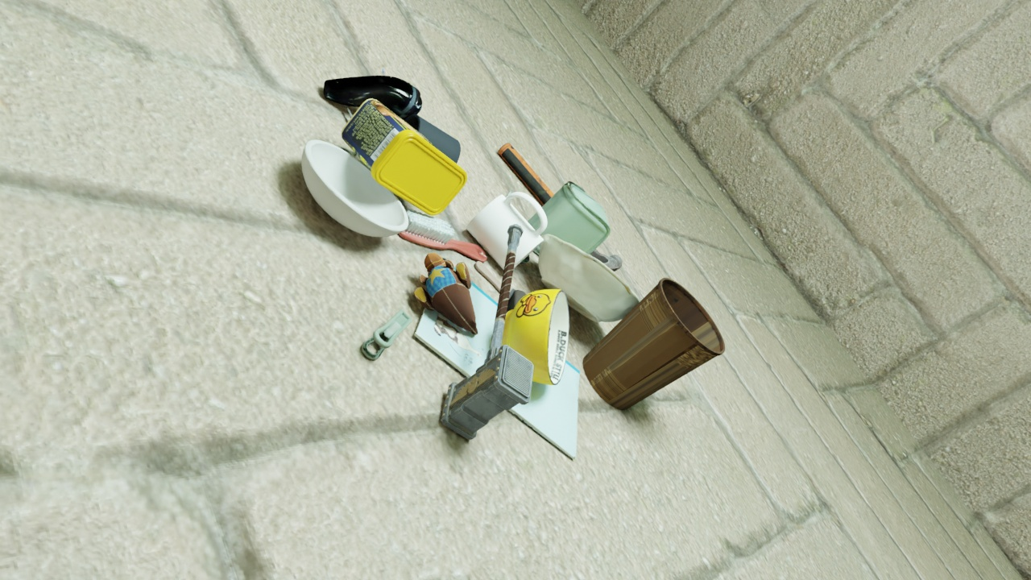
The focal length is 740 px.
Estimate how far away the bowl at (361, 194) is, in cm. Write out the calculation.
Edge pixels: (305, 145), (396, 234)
Physical size ≈ 15.2 cm
Size in pixels = √((396 − 305)² + (234 − 145)²) = 127 px
Depth = focal length × physical size ÷ size in pixels = 740 × 15.2 ÷ 127 = 88.6 cm
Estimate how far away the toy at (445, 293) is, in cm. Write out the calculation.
Edge pixels: (428, 253), (476, 333)
Physical size ≈ 11.2 cm
Size in pixels = √((476 − 428)² + (333 − 253)²) = 93 px
Depth = focal length × physical size ÷ size in pixels = 740 × 11.2 ÷ 93 = 89.1 cm
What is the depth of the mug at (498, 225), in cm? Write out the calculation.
Edge pixels: (485, 251), (538, 202)
Physical size ≈ 10.4 cm
Size in pixels = √((538 − 485)² + (251 − 202)²) = 72 px
Depth = focal length × physical size ÷ size in pixels = 740 × 10.4 ÷ 72 = 106.9 cm
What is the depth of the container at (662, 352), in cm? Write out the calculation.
Edge pixels: (605, 401), (702, 306)
Physical size ≈ 19.6 cm
Size in pixels = √((702 − 605)² + (401 − 306)²) = 136 px
Depth = focal length × physical size ÷ size in pixels = 740 × 19.6 ÷ 136 = 106.6 cm
